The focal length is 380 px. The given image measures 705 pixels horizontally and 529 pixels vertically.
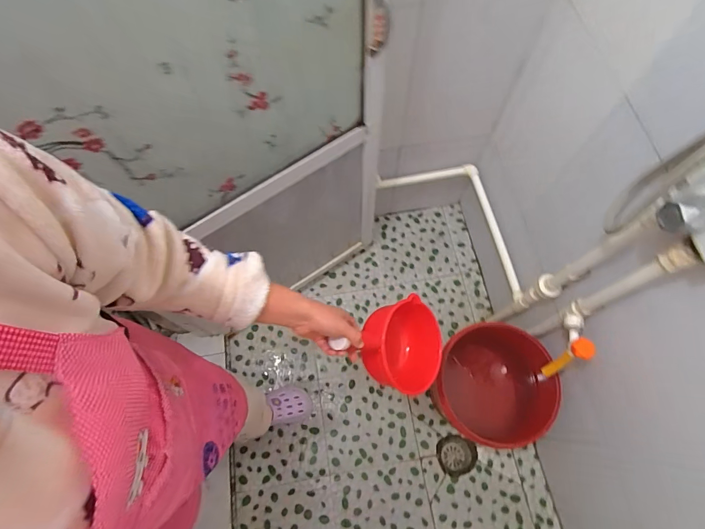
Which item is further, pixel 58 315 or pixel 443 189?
pixel 443 189

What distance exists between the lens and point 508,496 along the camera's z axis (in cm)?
124.7

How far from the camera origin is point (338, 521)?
1222 mm

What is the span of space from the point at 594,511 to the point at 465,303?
76.9cm

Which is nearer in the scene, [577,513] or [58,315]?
[58,315]

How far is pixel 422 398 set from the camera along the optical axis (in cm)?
137.2

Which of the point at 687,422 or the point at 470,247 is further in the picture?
the point at 470,247

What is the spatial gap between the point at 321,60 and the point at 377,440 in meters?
1.172

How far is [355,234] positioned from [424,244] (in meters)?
0.355

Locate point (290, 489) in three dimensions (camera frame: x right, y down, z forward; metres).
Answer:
(-0.203, 0.739, 1.255)

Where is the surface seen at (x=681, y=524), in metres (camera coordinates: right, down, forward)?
(0.914, 0.722, 1.060)

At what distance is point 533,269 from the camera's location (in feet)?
4.337

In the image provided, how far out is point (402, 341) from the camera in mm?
786

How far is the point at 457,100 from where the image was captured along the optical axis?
3.526 ft

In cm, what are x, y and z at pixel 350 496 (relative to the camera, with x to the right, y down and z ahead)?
(-0.6, 76.1, 125.3)

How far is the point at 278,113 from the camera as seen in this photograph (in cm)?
69.2

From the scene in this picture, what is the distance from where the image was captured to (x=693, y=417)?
40.70 inches

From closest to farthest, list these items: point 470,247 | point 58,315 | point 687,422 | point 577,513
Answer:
1. point 58,315
2. point 687,422
3. point 577,513
4. point 470,247

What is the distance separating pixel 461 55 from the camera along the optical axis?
3.054 ft

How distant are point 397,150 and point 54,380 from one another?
115.2 centimetres

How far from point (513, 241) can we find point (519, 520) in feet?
3.001

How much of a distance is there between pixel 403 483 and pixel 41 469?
1259mm

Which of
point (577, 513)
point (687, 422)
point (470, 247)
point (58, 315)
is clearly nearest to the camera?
point (58, 315)
